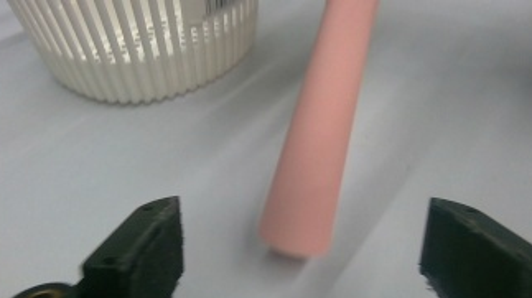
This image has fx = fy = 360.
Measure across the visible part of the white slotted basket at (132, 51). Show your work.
Actual size ~ 12.5 cm
Edge pixels: (38, 51), (246, 51)
Size in the image = 246 - 38 = 208 px
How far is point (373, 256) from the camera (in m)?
0.168
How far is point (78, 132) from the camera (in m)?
0.208
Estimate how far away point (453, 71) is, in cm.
26.5
